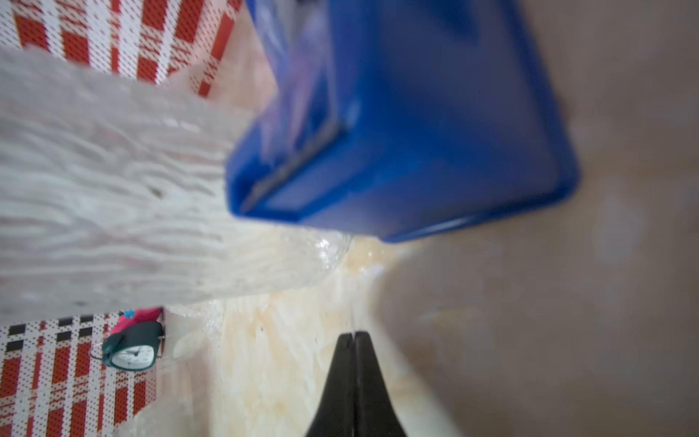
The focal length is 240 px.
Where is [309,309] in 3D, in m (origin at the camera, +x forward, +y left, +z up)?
(0.144, 0.025, -0.052)

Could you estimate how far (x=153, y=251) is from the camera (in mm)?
76

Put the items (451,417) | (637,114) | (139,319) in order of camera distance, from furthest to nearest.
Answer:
(139,319) → (451,417) → (637,114)

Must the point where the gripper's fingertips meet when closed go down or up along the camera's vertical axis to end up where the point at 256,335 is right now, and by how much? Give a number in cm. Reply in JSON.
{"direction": "down", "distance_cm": 4.0}

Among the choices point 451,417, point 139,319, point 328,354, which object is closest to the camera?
point 451,417

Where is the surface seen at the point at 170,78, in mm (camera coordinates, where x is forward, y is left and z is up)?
(368, 273, 193)

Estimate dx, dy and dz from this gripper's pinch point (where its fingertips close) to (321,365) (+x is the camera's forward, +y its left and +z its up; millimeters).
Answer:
(39, 17, -26)

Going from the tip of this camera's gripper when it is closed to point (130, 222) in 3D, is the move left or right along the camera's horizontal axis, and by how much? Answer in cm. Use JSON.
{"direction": "left", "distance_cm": 6.3}

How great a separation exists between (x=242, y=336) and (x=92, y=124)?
0.659 feet

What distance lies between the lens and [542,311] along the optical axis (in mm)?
66

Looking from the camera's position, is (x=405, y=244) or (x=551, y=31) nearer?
(x=551, y=31)

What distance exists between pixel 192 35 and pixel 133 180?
1.259 ft

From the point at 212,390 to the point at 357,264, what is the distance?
0.276 metres

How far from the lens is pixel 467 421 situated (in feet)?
0.258

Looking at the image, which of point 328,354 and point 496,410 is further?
point 328,354

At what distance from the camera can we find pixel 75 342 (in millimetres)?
584

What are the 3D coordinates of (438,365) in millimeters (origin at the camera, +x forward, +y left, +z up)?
(86, -31, -50)

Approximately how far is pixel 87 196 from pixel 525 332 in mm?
120

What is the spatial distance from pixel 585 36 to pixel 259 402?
0.252 m

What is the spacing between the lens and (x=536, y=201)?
0.067m

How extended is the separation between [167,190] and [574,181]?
11.0 centimetres

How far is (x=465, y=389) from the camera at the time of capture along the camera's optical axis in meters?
0.079

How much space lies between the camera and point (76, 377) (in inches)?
22.32

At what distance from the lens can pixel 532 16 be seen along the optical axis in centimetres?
6.8

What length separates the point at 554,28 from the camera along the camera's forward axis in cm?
6.5

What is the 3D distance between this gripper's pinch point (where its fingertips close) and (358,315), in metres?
0.022
